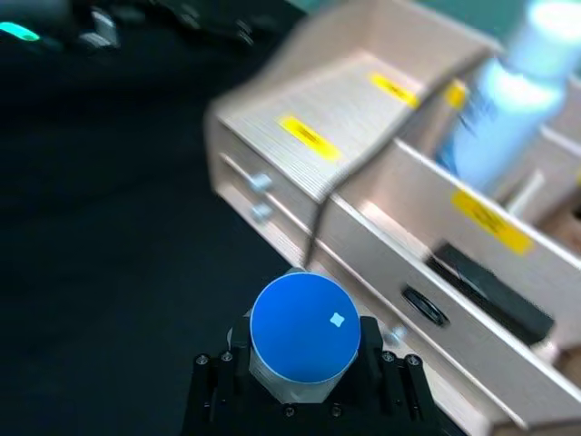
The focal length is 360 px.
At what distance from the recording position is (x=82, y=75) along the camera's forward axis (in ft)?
1.346

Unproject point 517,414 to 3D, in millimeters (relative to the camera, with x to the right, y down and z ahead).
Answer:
(124, 106, 192)

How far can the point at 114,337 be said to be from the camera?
242 mm

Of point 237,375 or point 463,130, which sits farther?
point 463,130

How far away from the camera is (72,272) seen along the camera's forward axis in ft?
0.872

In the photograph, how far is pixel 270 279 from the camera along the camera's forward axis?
0.277 meters

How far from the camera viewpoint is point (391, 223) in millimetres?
267

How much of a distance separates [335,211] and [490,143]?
95 millimetres

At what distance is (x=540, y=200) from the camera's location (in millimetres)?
239

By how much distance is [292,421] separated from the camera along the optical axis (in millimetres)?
101

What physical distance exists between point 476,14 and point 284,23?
0.269 meters

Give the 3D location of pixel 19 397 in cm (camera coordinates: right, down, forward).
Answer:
(-16.4, 10.9, 21.6)

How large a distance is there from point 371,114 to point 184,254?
0.185 meters

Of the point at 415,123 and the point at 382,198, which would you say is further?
the point at 382,198

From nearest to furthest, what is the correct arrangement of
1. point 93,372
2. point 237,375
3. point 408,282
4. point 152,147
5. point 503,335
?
point 237,375, point 503,335, point 408,282, point 93,372, point 152,147

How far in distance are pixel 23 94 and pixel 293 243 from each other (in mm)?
339

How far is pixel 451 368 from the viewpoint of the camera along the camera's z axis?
22.0cm

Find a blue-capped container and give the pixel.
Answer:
(304, 327)
